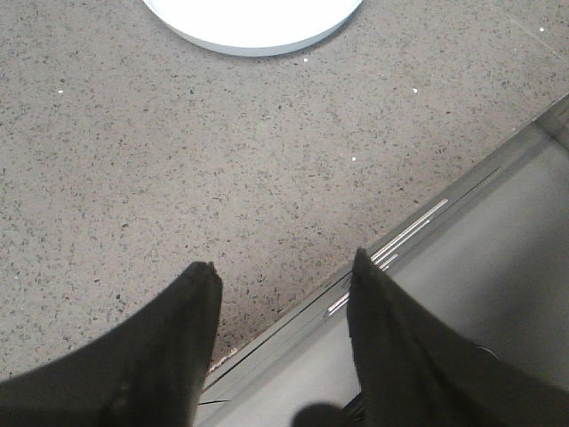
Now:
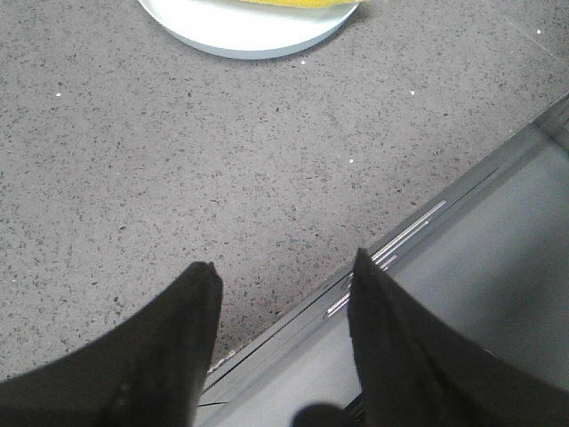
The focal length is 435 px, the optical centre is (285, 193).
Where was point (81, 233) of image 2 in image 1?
[83, 230]
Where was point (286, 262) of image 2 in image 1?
[289, 260]
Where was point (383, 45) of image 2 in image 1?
[386, 43]
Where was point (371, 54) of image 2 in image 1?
[373, 52]
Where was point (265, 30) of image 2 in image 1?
[267, 27]
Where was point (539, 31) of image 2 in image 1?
[542, 29]
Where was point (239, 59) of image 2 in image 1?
[241, 56]
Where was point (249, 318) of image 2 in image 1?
[251, 316]
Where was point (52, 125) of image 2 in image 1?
[55, 122]
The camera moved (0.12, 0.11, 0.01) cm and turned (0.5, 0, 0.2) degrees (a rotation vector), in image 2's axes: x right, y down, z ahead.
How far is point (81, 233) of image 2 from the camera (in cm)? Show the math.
Same point in image 1: (83, 230)
Lens distortion: small
Without the rotation = (83, 230) rotated by (-0.5, 0, -0.2) degrees = (83, 235)
Shift in x = 83 - 81 = 2 px, too small to triangulate
Depth ≈ 26.0 cm
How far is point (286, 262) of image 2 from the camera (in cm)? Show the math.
Same point in image 1: (289, 260)
Lens distortion: small
Without the rotation = (289, 260) rotated by (-0.5, 0, -0.2) degrees = (289, 264)
Shift in x = 289 - 286 = 3 px, too small to triangulate
Depth ≈ 25.5 cm
